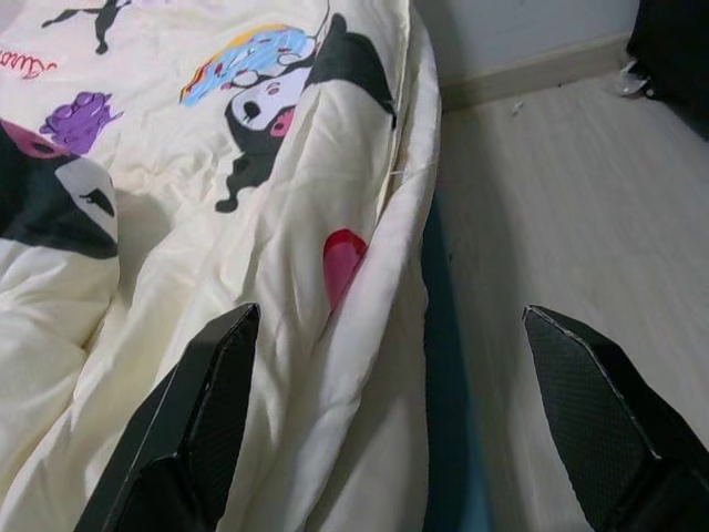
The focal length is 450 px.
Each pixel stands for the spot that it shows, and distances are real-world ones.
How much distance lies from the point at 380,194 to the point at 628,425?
9.53 inches

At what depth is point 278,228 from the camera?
23.9 centimetres

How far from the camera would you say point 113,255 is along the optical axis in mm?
294

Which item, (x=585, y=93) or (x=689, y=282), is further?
(x=585, y=93)

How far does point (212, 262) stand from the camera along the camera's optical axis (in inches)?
9.83

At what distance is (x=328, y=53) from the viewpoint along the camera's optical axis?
35.4cm

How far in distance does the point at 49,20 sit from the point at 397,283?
0.81 meters

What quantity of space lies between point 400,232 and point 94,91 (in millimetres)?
481

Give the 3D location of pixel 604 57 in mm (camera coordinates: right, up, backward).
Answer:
(540, 437, -961)

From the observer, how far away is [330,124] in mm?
302

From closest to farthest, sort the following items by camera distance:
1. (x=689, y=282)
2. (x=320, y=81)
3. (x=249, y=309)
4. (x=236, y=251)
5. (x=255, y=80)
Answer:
1. (x=249, y=309)
2. (x=236, y=251)
3. (x=320, y=81)
4. (x=255, y=80)
5. (x=689, y=282)

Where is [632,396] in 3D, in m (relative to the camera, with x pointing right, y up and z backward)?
(0.046, -0.021, -0.074)

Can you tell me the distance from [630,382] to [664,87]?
3.360 ft

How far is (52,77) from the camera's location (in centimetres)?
62.4

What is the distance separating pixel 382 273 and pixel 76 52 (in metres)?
0.63

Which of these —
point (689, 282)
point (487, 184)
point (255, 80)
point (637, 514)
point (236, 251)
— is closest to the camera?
point (637, 514)

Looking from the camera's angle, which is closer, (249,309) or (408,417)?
(249,309)

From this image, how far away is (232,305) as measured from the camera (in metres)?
0.21

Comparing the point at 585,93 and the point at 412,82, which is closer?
the point at 412,82

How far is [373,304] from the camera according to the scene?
25.6cm

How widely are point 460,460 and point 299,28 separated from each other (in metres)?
0.46

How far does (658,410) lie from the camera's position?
71mm

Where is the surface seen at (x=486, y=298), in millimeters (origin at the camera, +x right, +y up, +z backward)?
(230, -58, -765)
